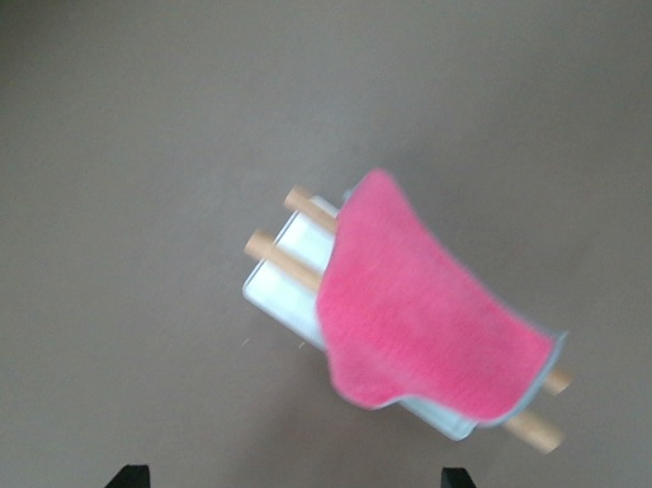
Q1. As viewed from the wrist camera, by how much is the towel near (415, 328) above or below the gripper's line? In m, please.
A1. Up by 0.027 m

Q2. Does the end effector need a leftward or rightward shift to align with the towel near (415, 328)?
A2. Right

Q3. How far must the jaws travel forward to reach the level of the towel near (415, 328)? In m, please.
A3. Roughly 0.141 m

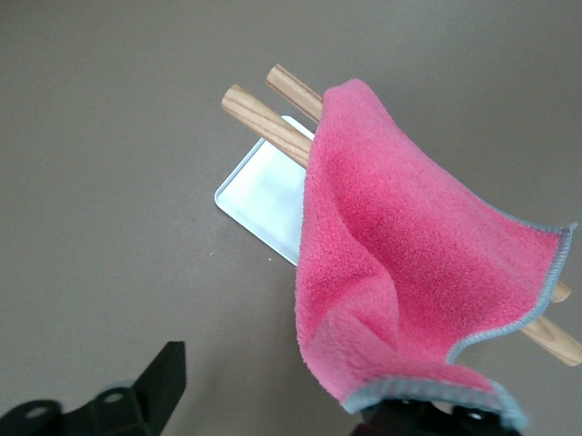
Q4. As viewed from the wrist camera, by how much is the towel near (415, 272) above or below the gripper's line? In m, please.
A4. Up by 0.034 m

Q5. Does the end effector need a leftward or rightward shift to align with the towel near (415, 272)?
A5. Right

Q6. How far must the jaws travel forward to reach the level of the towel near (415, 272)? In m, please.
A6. Roughly 0.022 m

